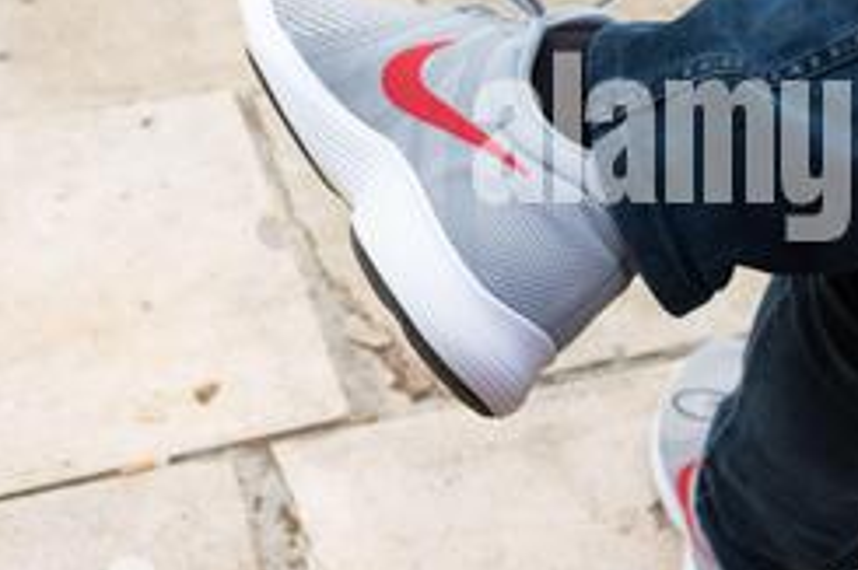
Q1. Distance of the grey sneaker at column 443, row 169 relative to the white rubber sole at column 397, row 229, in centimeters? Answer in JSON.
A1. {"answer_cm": 4.4}

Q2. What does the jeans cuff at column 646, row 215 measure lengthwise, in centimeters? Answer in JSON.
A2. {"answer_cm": 15.7}

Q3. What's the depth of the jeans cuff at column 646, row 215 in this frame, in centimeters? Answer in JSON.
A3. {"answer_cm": 122.0}

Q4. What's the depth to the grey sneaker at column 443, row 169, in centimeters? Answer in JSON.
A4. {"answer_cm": 133.0}

